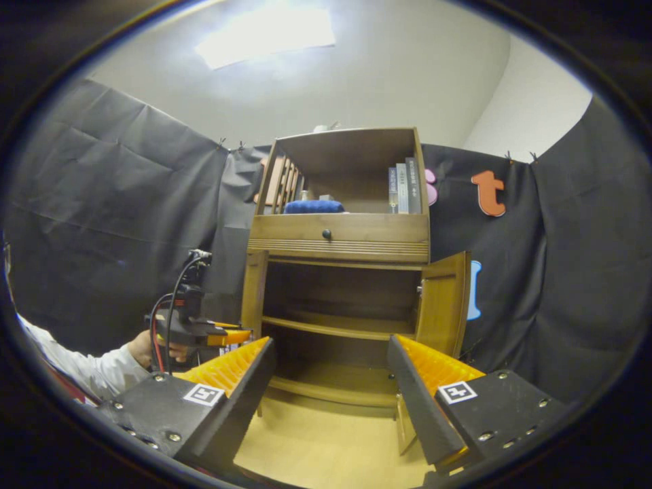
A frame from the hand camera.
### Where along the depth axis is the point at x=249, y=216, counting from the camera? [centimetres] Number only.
103.6

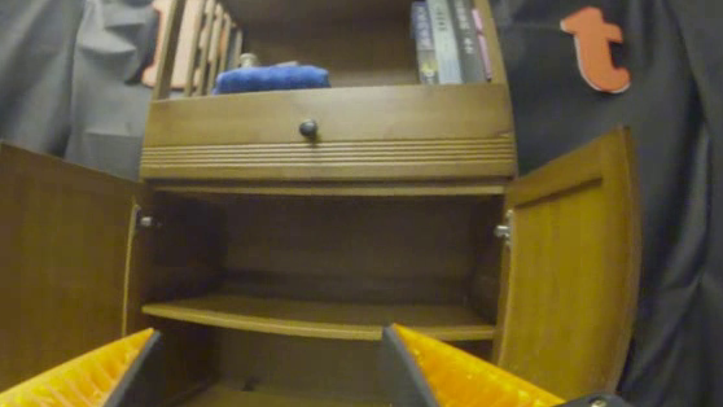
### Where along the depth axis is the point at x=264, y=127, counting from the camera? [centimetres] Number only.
53.9

